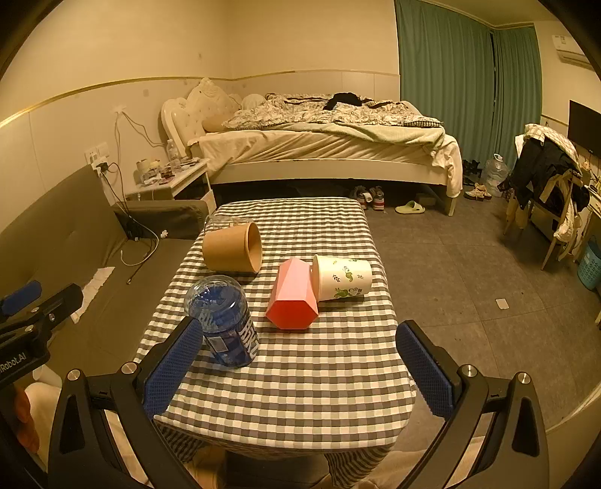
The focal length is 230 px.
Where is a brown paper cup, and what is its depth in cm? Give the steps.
Position in the image: (232, 248)
Edges: (232, 226), (232, 271)
Size in pixels = 271 - 226 = 45 px
Real size ≈ 7.5 cm
Depth = focal length × real size / size in pixels = 230 × 7.5 / 45 = 38.3 cm
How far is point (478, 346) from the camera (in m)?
0.700
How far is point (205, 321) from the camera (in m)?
0.223
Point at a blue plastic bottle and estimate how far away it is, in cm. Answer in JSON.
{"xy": [216, 299], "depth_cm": 23.8}
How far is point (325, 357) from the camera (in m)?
0.275
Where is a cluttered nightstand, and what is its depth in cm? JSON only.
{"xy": [188, 184], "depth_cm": 121.0}
